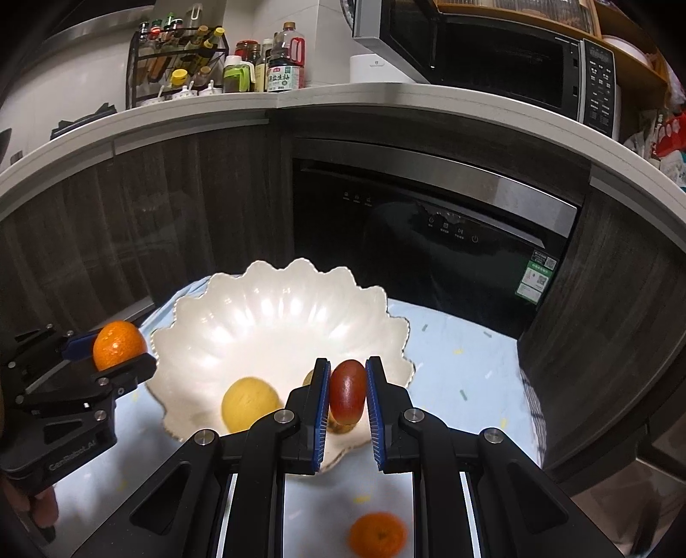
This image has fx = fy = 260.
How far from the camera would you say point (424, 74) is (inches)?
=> 13.8 in
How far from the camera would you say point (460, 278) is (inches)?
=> 17.2 in
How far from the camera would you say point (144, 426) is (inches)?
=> 8.1 in
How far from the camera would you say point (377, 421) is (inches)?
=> 3.1 in
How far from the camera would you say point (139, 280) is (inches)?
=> 16.8 in
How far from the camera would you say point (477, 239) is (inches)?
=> 15.1 in
